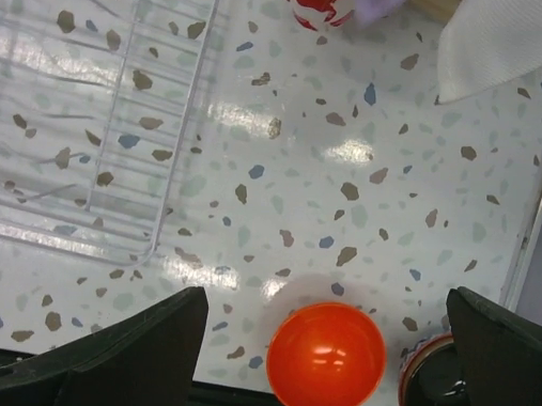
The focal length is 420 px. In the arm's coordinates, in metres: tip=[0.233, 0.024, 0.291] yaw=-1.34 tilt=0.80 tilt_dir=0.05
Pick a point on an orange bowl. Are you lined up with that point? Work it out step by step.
Orange bowl: pixel (326, 359)
Spot straight below the gripper: (278, 230)
Offset right in the picture ~ 0.046 m
Offset up in the picture ~ -0.131 m
Picture right, in the arm's axes = (cos(yaw), sin(yaw)) = (cos(-1.34), sin(-1.34)) = (0.229, -0.973)
Picture up, in the arm's axes = (-sin(yaw), cos(yaw)) = (0.973, 0.229)
Move = offset right * picture right + offset up * picture up = 0.046 * (0.229, -0.973) + (-0.131) * (0.973, 0.229) = (-0.117, -0.075) m
New position = tip + move = (0.233, 0.024) + (-0.117, -0.075) = (0.116, -0.051) m
Distance to move = sqrt((-0.117)**2 + (-0.075)**2) = 0.139 m
Lined up (within 0.02 m)? 0.139 >= 0.02, so no
